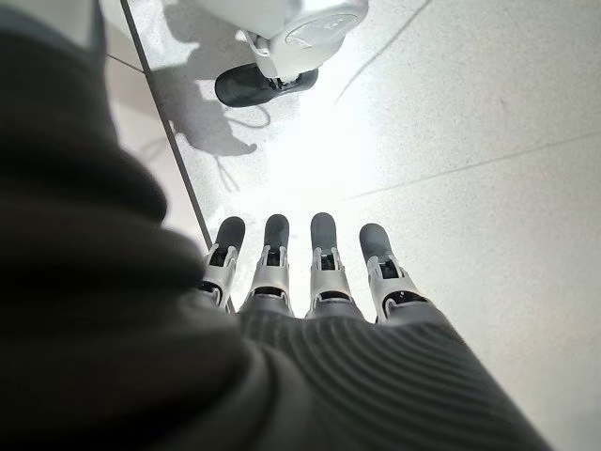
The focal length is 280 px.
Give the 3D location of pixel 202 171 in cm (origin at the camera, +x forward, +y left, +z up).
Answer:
(49.9, 13.3, 10.1)

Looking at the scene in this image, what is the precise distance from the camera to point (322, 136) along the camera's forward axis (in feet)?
1.597

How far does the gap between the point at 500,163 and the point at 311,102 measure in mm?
358

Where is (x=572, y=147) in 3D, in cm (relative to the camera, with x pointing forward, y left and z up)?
(48.9, -53.5, 14.5)

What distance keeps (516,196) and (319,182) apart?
369mm

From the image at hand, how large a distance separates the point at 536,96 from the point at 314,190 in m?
0.412

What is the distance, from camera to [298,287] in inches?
22.15

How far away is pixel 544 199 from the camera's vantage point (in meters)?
0.515

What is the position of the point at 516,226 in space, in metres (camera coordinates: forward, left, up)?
(0.530, -0.460, 0.002)

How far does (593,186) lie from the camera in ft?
1.663

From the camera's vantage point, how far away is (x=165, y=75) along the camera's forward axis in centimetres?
45.6

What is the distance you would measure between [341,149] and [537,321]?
0.559 m

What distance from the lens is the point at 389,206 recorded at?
52.2 cm

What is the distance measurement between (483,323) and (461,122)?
0.413m

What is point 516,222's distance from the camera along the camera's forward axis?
1.730 feet

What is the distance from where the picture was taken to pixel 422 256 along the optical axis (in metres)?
0.549

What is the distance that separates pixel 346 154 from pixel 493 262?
367mm

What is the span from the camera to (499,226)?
53.1 centimetres
